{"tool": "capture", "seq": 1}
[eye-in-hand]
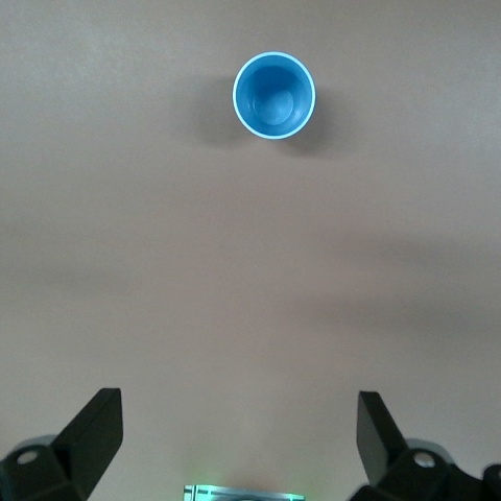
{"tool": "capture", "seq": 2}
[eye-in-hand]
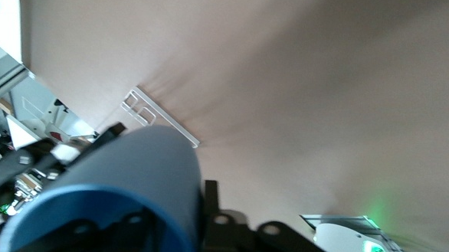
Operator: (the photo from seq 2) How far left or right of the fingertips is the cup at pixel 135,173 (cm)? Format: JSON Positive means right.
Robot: {"right_cm": -1.9}
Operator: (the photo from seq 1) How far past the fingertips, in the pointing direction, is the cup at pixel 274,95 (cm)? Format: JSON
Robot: {"value_cm": 33.8}
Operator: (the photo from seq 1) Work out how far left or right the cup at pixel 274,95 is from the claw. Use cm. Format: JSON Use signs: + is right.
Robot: {"right_cm": 1.9}
